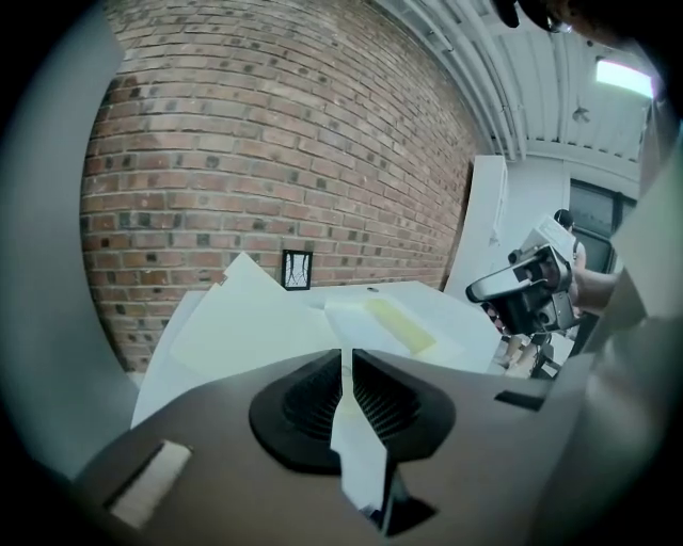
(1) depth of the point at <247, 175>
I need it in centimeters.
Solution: 40.8 cm
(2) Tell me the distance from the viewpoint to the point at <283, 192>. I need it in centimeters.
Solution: 48.7 cm
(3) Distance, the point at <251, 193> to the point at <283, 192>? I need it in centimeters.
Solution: 10.4 cm
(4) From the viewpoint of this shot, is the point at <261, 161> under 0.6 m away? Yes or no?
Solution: yes
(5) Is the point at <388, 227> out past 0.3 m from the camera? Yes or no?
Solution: yes
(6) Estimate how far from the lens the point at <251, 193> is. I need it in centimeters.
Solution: 43.5 cm
